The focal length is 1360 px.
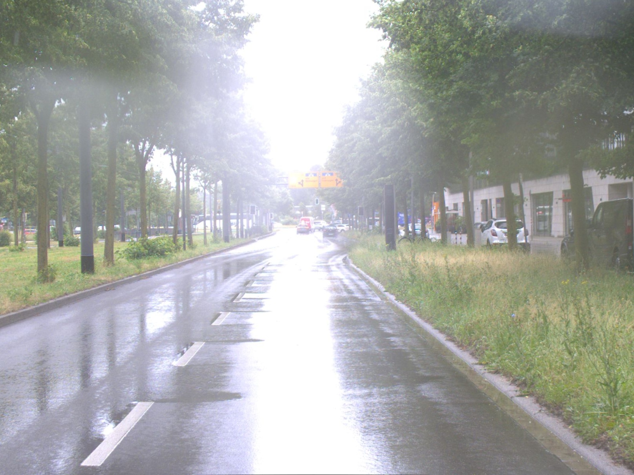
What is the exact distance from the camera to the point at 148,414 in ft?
35.2

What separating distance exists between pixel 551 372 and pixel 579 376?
706 millimetres

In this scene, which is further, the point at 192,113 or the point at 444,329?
the point at 192,113

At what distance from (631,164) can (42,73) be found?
12.0 metres

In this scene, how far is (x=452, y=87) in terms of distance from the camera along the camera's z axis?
2897 cm

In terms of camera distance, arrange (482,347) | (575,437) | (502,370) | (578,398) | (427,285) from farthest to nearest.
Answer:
(427,285)
(482,347)
(502,370)
(578,398)
(575,437)

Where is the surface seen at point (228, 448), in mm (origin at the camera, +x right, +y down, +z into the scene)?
(-591, 1398, 9036)

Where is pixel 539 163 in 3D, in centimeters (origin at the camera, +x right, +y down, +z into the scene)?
(540, -178, 3311)

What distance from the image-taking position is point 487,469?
837cm

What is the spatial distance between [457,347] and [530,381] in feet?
17.1

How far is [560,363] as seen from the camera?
39.8 ft

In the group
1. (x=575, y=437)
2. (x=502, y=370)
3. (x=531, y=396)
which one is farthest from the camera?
(x=502, y=370)

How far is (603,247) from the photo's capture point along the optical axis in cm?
3095

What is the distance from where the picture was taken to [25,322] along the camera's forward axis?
65.8 feet

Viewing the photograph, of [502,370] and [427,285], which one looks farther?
[427,285]

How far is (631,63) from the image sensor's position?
17.9 meters

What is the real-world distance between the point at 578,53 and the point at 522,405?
10.2 metres

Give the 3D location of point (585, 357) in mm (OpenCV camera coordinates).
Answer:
(2325, 1036, 11794)

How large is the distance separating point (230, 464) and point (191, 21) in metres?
23.6

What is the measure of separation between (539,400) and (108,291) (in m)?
18.0

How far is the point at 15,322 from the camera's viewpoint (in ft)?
63.9

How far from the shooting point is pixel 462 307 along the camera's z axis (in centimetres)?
1934

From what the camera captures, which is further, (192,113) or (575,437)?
(192,113)
